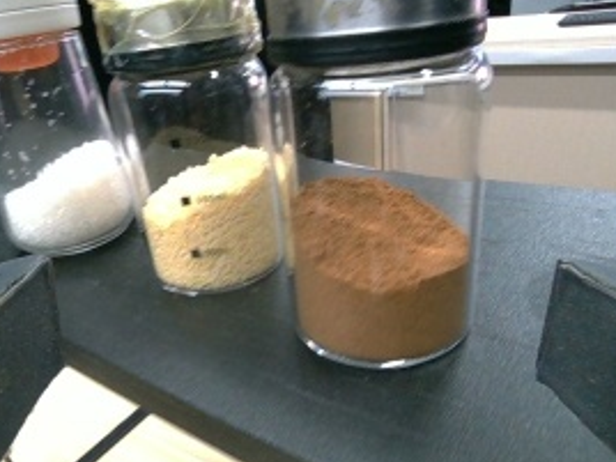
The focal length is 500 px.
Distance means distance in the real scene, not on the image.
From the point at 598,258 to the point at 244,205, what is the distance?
132mm

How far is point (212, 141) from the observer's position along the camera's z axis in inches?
6.66

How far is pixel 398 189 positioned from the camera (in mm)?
128

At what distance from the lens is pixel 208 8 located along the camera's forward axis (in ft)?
0.509

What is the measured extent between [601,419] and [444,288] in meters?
0.062

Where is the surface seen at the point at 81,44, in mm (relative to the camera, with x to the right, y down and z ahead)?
(-103, -85, 217)

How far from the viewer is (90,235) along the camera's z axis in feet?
0.757

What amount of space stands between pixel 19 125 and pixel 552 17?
1850 mm

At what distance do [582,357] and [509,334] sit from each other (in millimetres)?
80

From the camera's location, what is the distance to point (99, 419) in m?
0.426

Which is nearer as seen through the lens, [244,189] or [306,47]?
[306,47]

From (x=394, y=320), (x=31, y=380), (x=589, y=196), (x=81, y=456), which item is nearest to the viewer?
(x=31, y=380)

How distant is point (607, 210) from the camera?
9.16 inches

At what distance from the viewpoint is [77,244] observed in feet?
0.753

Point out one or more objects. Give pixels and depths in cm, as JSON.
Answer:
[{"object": "brown jar", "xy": [380, 191], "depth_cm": 12.8}, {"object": "yellow jar", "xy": [205, 145], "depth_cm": 16.9}]

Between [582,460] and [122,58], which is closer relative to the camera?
[582,460]

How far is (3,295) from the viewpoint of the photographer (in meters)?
0.072

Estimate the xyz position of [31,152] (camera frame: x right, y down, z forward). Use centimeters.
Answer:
(-12.2, -3.5, 20.8)
